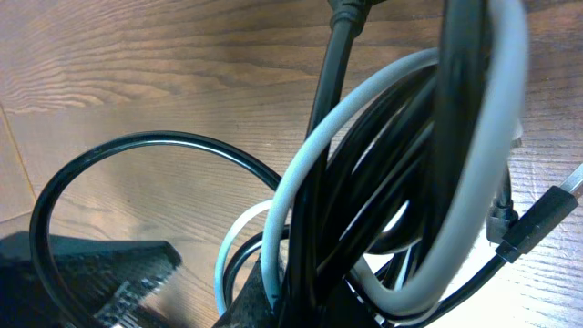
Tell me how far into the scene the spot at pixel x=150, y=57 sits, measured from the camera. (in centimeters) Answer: 32.7 cm, roughly.
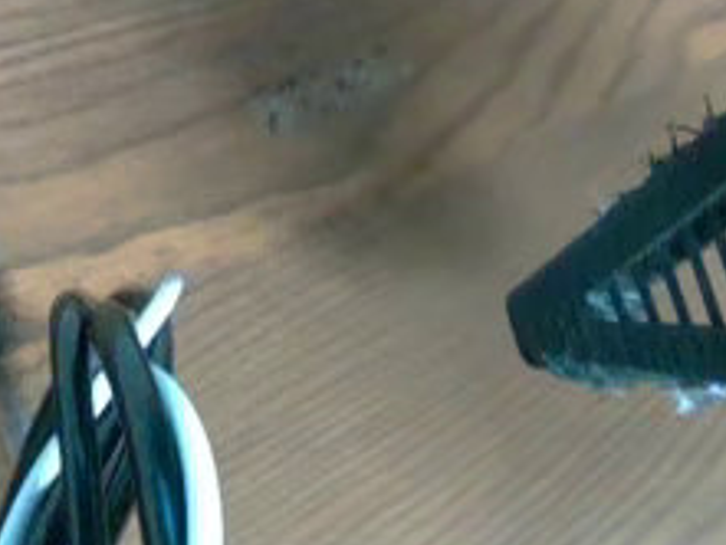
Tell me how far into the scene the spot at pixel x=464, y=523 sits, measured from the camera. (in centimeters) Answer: 35.2 cm, roughly.
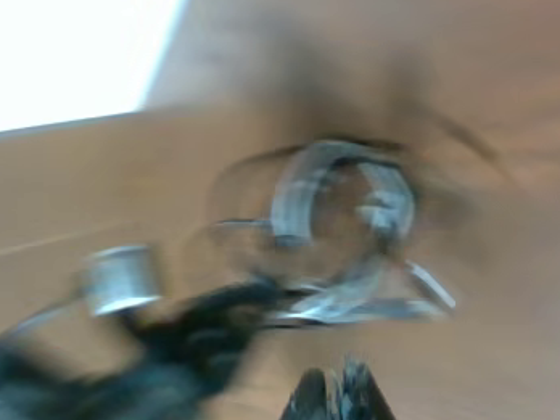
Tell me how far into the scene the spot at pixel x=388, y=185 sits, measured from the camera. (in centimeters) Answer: 36.5 cm, roughly.
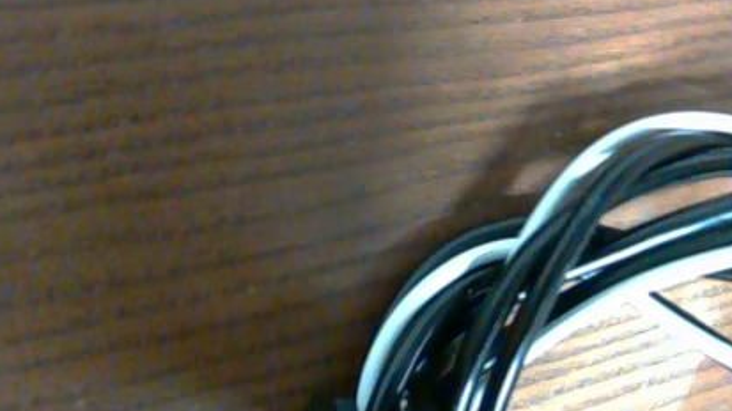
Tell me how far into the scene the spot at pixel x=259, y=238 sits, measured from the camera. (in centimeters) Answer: 8.6 cm, roughly.
